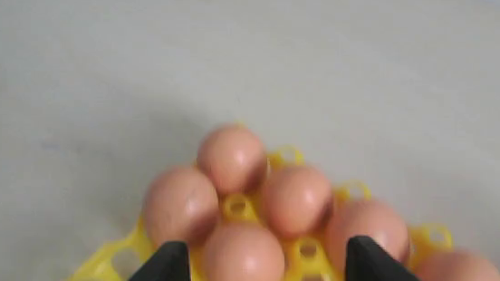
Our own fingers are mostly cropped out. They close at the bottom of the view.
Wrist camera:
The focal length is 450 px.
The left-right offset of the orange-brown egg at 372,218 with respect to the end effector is 54 mm to the right.
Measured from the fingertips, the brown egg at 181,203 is 113 mm away.
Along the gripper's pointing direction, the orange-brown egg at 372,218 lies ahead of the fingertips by 90 mm.
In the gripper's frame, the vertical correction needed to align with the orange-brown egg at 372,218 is 35 mm down.
